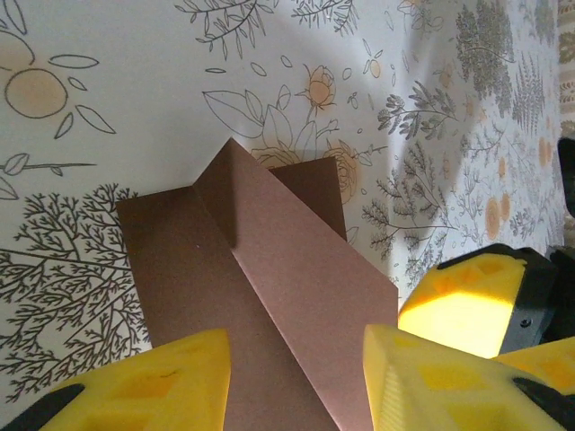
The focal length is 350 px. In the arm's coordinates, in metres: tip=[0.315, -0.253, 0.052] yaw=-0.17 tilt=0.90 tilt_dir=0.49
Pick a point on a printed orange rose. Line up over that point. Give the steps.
Printed orange rose: at (346, 162)
Spot straight below the gripper: (236, 325)
Offset right in the picture ~ 0.066 m
Offset up in the picture ~ 0.063 m
Picture right, in the arm's axes = (cos(yaw), sin(yaw)) = (cos(-0.17), sin(-0.17)) = (0.986, -0.169)
Picture up, in the arm's axes = (-sin(yaw), cos(yaw)) = (0.169, 0.986)
Move = offset right * picture right + offset up * picture up = 0.066 * (0.986, -0.169) + 0.063 * (0.169, 0.986) = (0.076, 0.051) m
New position = tip + move = (0.315, -0.253) + (0.076, 0.051) = (0.391, -0.202) m
Length of the move = sqrt(0.076**2 + 0.051**2) = 0.092 m
Lined up to begin with (within 0.02 m)? 0.092 >= 0.02, so no
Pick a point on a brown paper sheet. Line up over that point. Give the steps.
Brown paper sheet: at (318, 289)
Spot straight below the gripper: (236, 325)
Offset right in the picture ~ 0.029 m
Offset up in the picture ~ 0.009 m
Picture right, in the arm's axes = (cos(yaw), sin(yaw)) = (cos(-0.17), sin(-0.17)) = (0.986, -0.169)
Picture up, in the arm's axes = (-sin(yaw), cos(yaw)) = (0.169, 0.986)
Move = offset right * picture right + offset up * picture up = 0.029 * (0.986, -0.169) + 0.009 * (0.169, 0.986) = (0.030, 0.004) m
New position = tip + move = (0.315, -0.253) + (0.030, 0.004) = (0.345, -0.249) m
Length of the move = sqrt(0.030**2 + 0.004**2) = 0.030 m
Lined up to begin with (within 0.02 m)? 0.030 >= 0.02, so no
